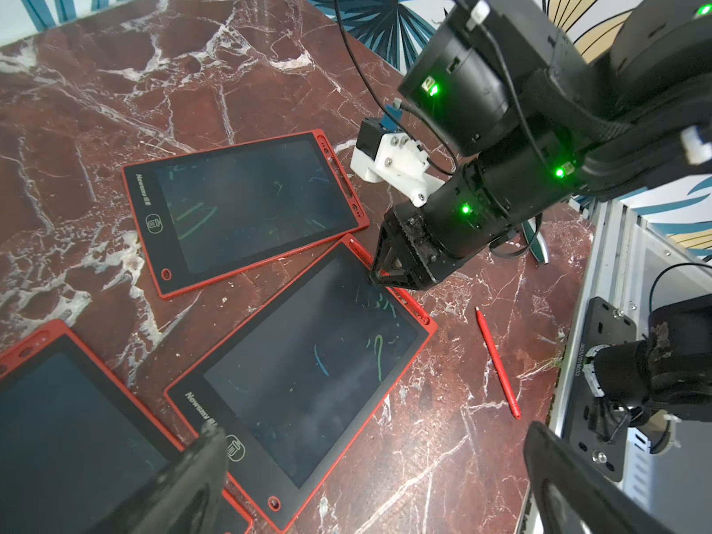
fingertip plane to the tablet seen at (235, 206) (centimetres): 25.4
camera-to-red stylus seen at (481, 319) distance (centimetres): 35.6
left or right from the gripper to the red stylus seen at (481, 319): right
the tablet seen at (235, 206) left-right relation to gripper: left
